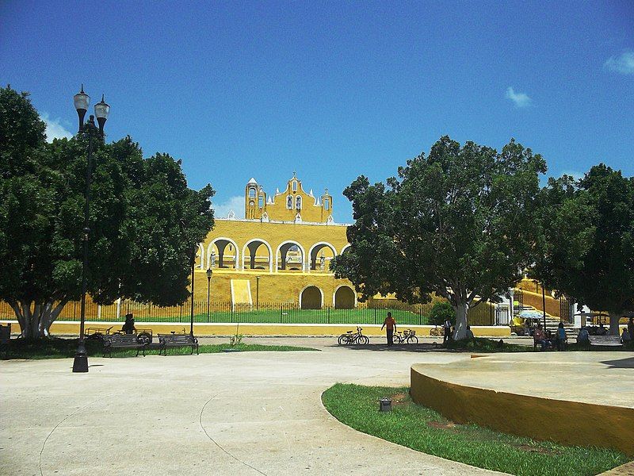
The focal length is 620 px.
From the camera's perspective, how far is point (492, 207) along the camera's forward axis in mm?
24391

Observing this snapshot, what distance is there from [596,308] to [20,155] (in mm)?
23930

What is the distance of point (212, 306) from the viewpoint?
42.4m

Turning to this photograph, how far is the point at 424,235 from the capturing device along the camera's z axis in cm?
2466

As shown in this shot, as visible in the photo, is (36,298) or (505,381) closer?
(505,381)

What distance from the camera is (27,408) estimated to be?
8.84 meters

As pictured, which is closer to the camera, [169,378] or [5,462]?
[5,462]

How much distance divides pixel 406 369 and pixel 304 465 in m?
10.8

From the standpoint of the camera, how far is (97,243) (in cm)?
1816

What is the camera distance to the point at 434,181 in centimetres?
2402

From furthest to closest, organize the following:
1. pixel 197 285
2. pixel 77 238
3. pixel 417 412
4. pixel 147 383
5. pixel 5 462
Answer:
pixel 197 285, pixel 77 238, pixel 147 383, pixel 417 412, pixel 5 462

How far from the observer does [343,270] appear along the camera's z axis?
27312 millimetres

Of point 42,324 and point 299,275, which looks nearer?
point 42,324

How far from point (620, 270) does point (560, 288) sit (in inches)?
114

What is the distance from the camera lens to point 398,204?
25156 millimetres

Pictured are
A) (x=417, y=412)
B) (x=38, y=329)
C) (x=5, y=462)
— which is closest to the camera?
(x=5, y=462)

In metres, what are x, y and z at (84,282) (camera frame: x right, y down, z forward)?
(-5.74, 1.10, 15.24)

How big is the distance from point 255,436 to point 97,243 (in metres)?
12.6

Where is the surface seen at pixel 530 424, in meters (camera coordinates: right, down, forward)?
(2.24, 1.96, 6.49)

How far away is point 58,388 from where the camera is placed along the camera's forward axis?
11.1 meters

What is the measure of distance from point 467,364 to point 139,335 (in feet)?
49.2

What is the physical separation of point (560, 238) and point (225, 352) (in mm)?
13121

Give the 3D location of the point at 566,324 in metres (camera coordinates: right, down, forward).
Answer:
(20.08, 6.93, 49.78)
